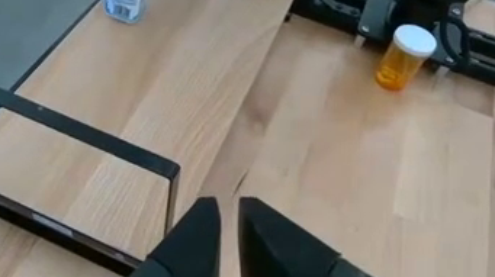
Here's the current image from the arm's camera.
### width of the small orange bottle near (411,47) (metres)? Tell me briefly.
The small orange bottle near (411,47) has a width of 0.038 meters.

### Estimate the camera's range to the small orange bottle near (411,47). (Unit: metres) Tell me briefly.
The small orange bottle near (411,47) is at a depth of 0.514 meters.

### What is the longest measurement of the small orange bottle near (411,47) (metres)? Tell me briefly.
The longest measurement of the small orange bottle near (411,47) is around 0.075 meters.

